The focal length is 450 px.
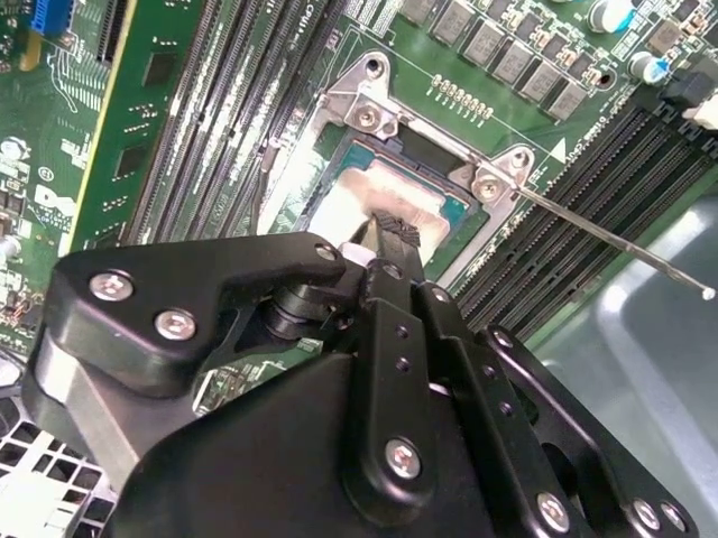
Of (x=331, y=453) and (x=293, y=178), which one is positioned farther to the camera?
(x=293, y=178)

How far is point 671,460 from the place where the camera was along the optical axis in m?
0.127

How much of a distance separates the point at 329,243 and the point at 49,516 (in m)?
0.220

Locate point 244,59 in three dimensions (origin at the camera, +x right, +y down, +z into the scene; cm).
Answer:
(-3.3, -6.1, 13.1)

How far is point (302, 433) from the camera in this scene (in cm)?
6.6

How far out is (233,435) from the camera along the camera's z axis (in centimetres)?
6.0

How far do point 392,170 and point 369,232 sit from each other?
0.84 inches

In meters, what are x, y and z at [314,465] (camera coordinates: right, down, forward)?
(-0.006, 0.028, 0.062)

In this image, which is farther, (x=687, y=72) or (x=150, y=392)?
(x=687, y=72)

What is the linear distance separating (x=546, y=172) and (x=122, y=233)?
148 mm

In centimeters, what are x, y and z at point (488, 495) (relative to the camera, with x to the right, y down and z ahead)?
(2.1, 3.7, 7.2)

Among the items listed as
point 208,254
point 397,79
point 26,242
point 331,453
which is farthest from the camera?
point 26,242

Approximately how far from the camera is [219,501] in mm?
52

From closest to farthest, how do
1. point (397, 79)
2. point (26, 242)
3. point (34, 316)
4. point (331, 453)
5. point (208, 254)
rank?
point (331, 453), point (208, 254), point (397, 79), point (26, 242), point (34, 316)

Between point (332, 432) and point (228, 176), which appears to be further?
point (228, 176)

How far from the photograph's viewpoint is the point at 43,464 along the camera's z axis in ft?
0.767

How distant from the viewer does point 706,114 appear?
120 mm

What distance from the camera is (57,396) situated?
69mm

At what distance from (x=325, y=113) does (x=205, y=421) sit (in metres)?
0.105

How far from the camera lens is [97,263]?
0.070 m

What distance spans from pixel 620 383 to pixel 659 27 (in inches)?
4.39

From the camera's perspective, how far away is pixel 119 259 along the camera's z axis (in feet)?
0.241

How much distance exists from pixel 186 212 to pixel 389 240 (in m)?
0.074
